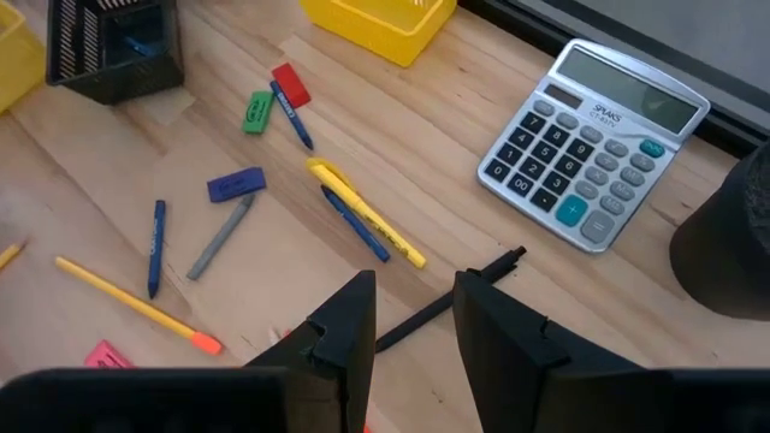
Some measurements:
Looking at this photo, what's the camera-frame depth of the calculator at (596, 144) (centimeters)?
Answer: approx. 31.4 centimeters
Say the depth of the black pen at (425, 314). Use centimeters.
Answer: approx. 29.5 centimeters
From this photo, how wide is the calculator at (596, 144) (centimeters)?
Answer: approx. 12.1 centimeters
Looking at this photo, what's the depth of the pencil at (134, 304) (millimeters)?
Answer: approx. 318 millimeters
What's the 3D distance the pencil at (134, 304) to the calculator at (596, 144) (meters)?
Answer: approx. 0.397 meters
